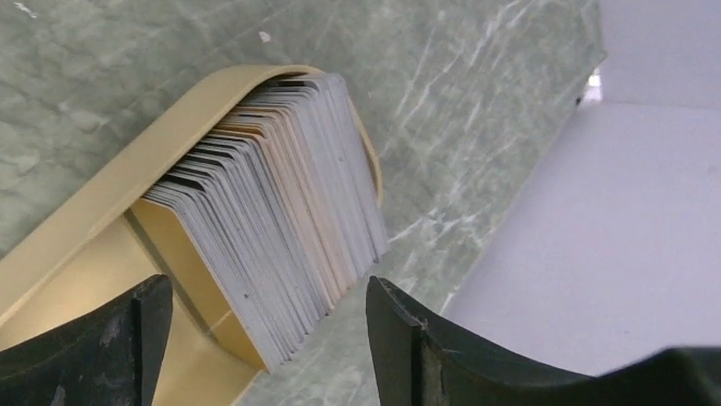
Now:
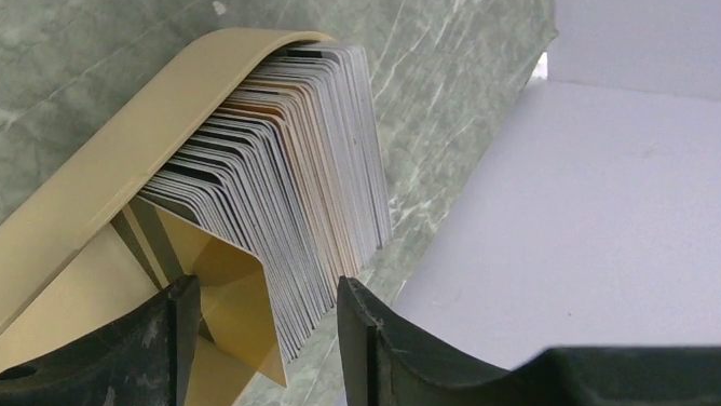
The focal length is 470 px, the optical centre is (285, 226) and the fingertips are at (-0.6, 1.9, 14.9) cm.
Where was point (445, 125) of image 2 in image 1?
[485, 142]
